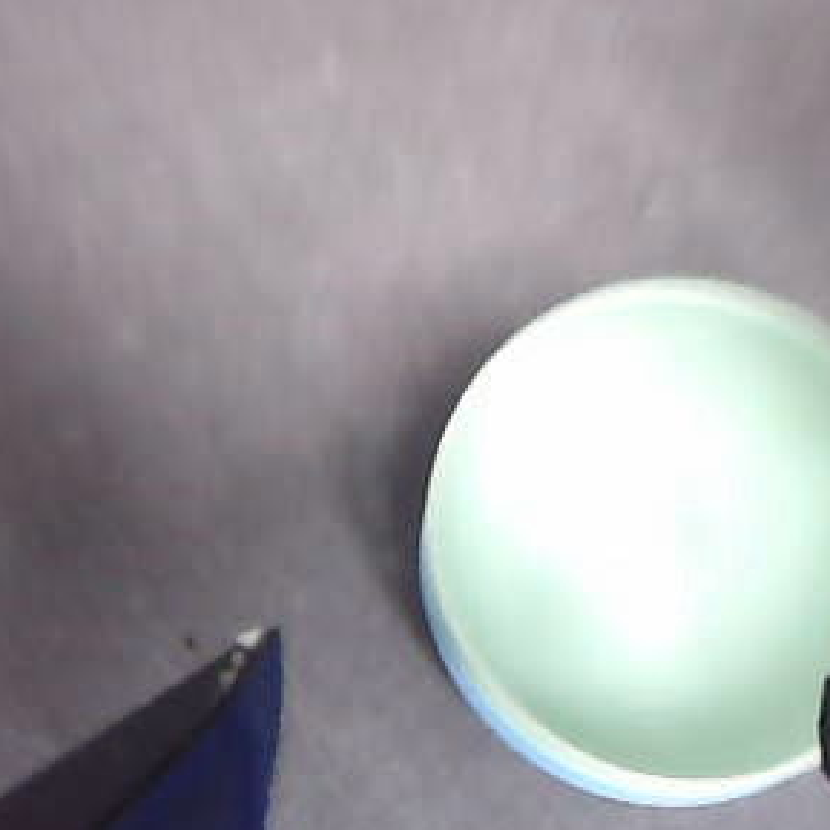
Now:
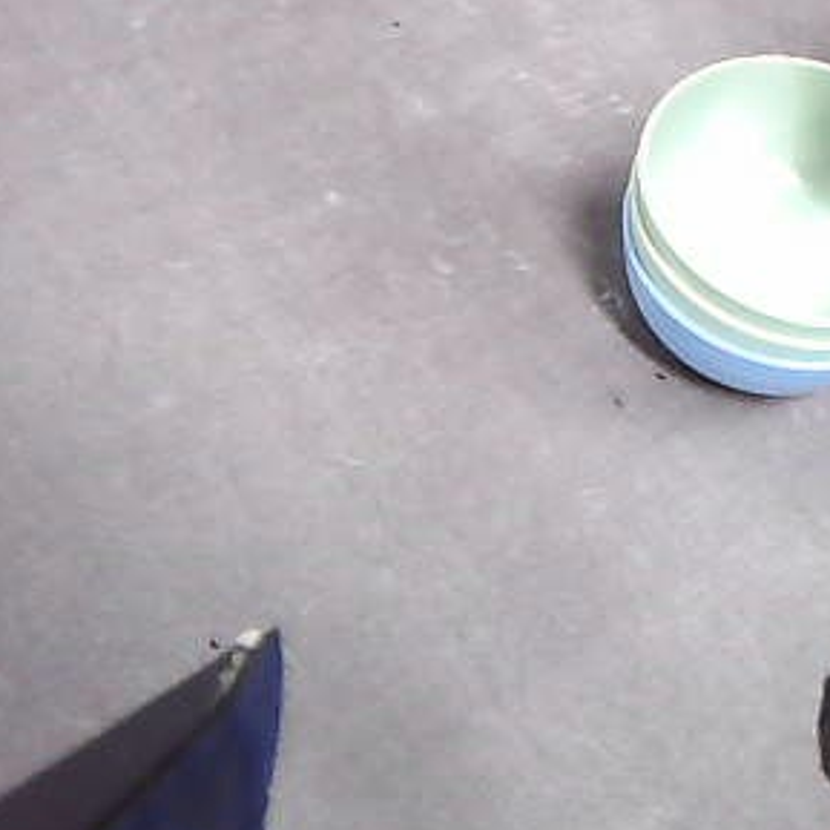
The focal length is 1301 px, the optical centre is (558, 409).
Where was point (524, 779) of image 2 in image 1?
[554, 808]
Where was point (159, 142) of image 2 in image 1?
[123, 6]
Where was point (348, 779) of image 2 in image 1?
[349, 809]
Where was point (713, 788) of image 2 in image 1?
[773, 818]
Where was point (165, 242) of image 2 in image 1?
[131, 136]
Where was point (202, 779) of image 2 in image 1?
on the gripper
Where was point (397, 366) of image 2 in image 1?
[409, 295]
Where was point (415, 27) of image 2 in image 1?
out of view
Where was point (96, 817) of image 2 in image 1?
on the gripper
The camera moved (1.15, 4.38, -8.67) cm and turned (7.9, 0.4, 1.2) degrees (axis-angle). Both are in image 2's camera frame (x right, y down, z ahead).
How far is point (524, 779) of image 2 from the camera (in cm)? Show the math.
Same point in image 1: (554, 808)
Lens distortion: small
Corrected for the turn = (554, 808) rotated by (-7.9, -0.4, -1.2) degrees = (555, 1014)
Disparity in y = 1014 - 779 = 235 px
Pixels from centre = 1014 - 409 = 605 px
Depth = (focal length · move down - pixels from centre · move ahead) / disparity = (1301 · 4.38 - 605 · (-8.67)) / 235 = (5698.38 - (-5245.35)) / 235 = 10943.73 / 235 = 46.6 cm
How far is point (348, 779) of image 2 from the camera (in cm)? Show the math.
Same point in image 1: (349, 809)
Lens distortion: small
Corrected for the turn = (349, 809) rotated by (-7.9, -0.4, -1.2) degrees = (339, 1021)
Disparity in y = 1021 - 779 = 242 px
Pixels from centre = 1021 - 409 = 612 px
Depth = (focal length · move down - pixels from centre · move ahead) / disparity = (1301 · 4.38 - 612 · (-8.67)) / 242 = (5698.38 - (-5306.04)) / 242 = 11004.42 / 242 = 45.5 cm
